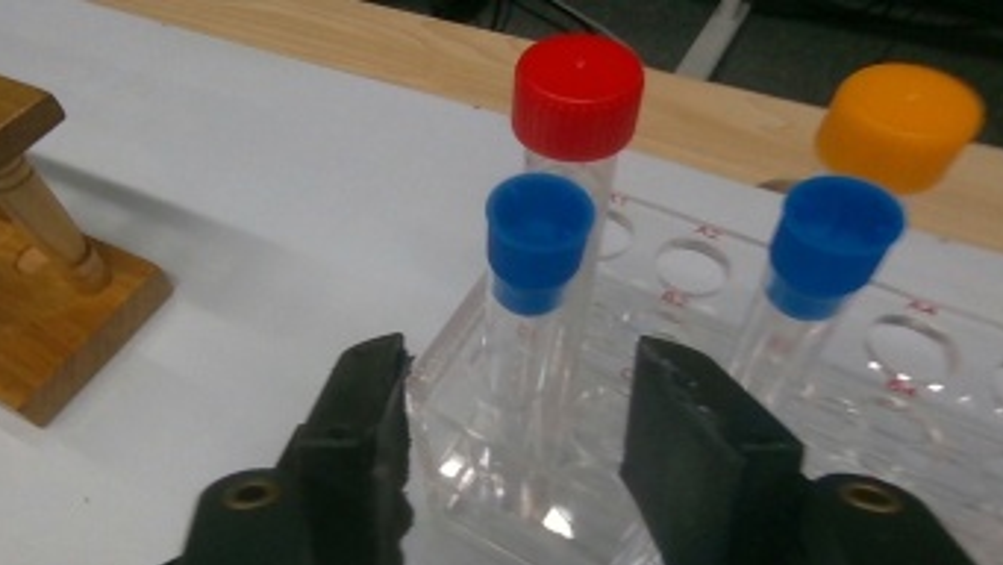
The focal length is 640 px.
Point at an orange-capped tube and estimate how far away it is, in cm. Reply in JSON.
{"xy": [901, 125], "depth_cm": 9.8}
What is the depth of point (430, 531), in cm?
18.9
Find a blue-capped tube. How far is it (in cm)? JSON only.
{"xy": [533, 295], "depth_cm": 10.3}
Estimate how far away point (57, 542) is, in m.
0.191
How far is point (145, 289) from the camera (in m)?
0.233
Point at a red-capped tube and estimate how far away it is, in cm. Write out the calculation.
Position in the image: (575, 101)
Opposite edges: (513, 97), (642, 97)
Span in the image = 642 − 513 = 129 px
Real span ≈ 2.0 cm
Distance from the camera = focal length × real span ÷ span in the image = 640 × 2.0 ÷ 129 = 9.9 cm
